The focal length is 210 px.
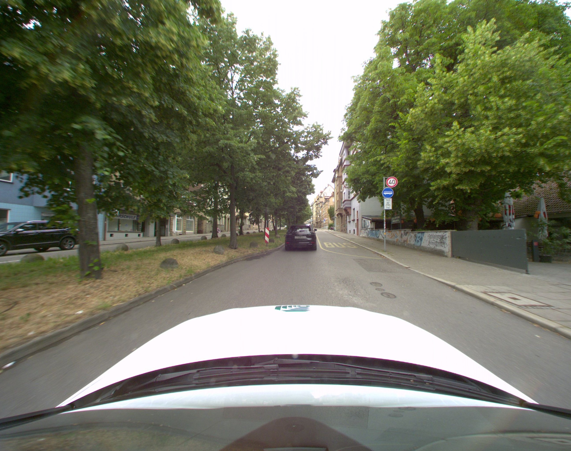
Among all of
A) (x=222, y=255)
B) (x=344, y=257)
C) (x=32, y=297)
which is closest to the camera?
(x=32, y=297)

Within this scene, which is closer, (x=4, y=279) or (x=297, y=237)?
(x=4, y=279)

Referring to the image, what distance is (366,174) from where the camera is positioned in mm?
15050

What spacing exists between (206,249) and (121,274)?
511 centimetres

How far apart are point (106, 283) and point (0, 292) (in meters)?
1.58

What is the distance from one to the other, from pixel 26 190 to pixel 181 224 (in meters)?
28.9

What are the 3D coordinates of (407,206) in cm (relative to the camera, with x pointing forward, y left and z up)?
(1792, -992, 150)

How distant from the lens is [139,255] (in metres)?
8.13

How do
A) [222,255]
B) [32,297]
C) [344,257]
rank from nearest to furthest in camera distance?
[32,297] < [222,255] < [344,257]

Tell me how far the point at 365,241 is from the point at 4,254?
2177 centimetres

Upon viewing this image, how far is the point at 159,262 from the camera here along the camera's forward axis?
709 centimetres

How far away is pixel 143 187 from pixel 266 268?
4709 millimetres

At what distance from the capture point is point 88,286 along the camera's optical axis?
14.3ft

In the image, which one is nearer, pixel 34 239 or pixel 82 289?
pixel 82 289

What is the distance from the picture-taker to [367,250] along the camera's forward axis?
13042mm

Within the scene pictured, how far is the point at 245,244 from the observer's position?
14214mm

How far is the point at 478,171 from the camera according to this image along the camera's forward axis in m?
8.79

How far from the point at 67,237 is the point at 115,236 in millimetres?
9002

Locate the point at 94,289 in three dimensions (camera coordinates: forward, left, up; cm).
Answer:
(426, 388, -127)

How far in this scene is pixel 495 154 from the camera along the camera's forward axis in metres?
7.97

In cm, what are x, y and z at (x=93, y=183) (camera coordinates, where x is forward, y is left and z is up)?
(454, 417, 86)

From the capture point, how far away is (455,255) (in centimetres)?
960

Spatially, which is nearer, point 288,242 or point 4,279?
point 4,279
